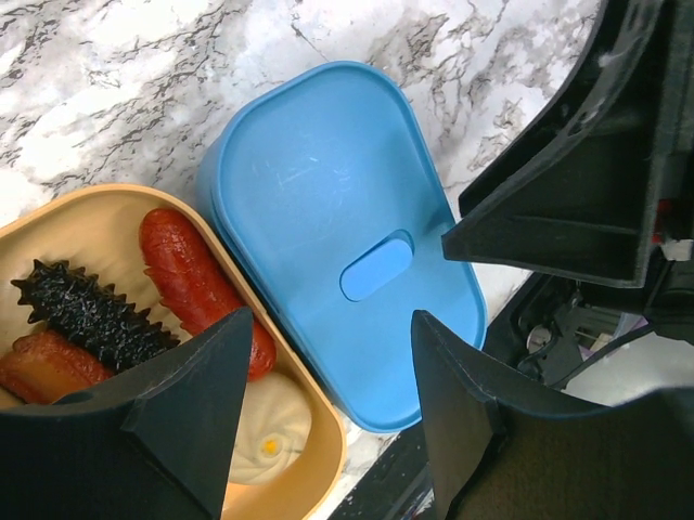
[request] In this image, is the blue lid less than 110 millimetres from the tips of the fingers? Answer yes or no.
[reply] yes
